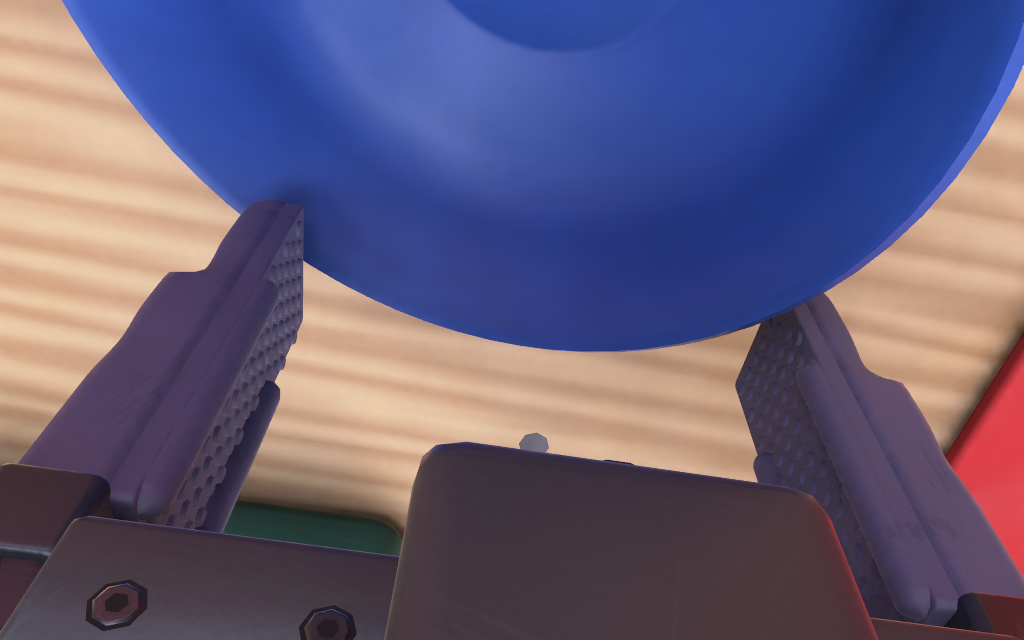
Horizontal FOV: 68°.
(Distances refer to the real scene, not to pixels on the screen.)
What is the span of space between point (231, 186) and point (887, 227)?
116mm

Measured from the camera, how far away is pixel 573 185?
161mm

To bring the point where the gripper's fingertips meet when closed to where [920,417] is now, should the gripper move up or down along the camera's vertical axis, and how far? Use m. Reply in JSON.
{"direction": "down", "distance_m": 0.020}

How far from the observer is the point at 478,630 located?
0.143 ft

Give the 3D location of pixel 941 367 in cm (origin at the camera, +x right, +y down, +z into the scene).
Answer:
(11.5, 1.3, 20.4)

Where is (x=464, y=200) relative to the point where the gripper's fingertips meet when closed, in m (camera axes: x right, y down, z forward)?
(-0.015, -0.022, 0.008)

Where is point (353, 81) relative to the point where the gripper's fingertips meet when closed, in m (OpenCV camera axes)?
(-0.038, -0.046, 0.002)

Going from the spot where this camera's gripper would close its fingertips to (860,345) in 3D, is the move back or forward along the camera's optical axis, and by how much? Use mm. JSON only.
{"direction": "forward", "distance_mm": 43}

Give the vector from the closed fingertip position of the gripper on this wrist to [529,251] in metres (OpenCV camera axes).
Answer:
(-0.001, -0.010, 0.002)

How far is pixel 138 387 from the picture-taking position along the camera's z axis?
0.10 meters

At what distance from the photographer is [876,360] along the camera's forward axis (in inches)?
8.00

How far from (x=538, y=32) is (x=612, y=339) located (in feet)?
0.20

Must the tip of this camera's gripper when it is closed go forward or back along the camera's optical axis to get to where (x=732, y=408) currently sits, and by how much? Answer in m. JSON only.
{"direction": "forward", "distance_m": 0.055}

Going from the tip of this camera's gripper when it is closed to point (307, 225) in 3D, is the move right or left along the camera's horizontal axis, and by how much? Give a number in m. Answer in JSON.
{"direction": "left", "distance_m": 0.047}

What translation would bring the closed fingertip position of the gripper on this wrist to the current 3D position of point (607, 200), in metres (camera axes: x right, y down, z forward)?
(0.015, -0.021, -0.001)

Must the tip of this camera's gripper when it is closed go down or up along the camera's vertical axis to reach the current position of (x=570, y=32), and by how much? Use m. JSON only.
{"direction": "up", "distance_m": 0.052}

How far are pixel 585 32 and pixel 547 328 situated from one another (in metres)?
0.06

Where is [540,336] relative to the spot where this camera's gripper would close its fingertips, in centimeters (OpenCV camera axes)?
(0.1, 0.7, -0.7)

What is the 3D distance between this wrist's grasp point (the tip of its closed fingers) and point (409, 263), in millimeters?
27

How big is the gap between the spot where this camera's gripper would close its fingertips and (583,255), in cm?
1.4
